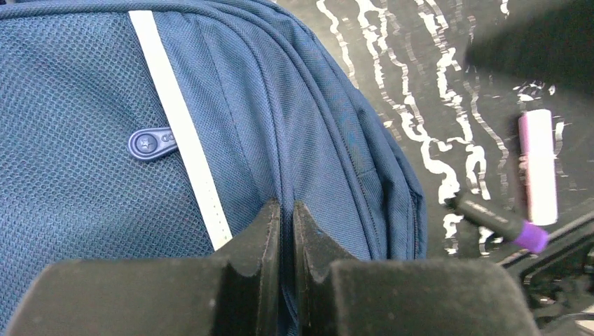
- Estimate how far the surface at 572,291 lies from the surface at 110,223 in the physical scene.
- about 44.7 cm
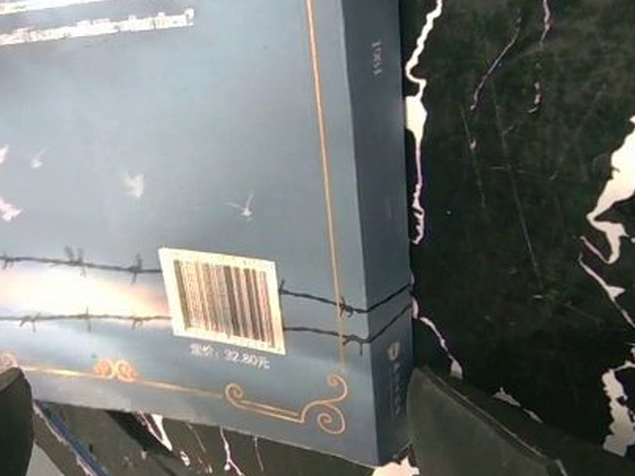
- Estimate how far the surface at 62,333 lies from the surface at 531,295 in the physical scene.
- about 11.5 cm
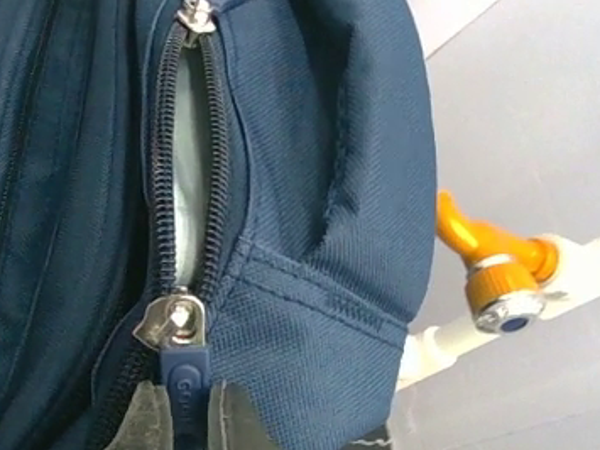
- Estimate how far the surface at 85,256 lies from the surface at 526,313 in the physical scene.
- about 30.2 cm
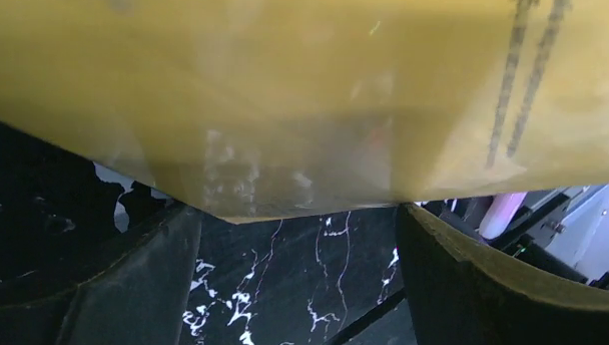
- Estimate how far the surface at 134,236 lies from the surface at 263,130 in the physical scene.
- about 4.7 cm
